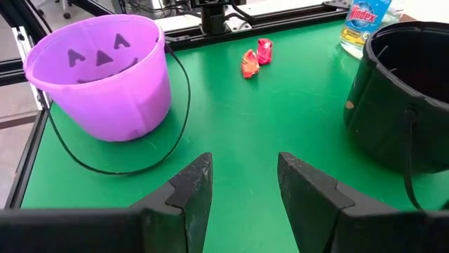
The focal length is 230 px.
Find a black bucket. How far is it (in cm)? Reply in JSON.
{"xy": [396, 108], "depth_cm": 23.4}
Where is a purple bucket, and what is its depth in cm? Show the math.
Pixel: (95, 63)
Endpoints: (90, 19), (104, 140)
Size in pixels = sqrt((104 - 90)**2 + (140 - 19)**2) = 122 px
Real size ~ 19.0 cm
Distance = focal length * real size / size in pixels = 230 * 19.0 / 122 = 35.8 cm
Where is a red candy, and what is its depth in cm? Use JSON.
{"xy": [265, 43], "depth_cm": 49.5}
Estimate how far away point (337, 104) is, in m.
0.397
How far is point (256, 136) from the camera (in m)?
0.358
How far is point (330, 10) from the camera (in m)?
0.614
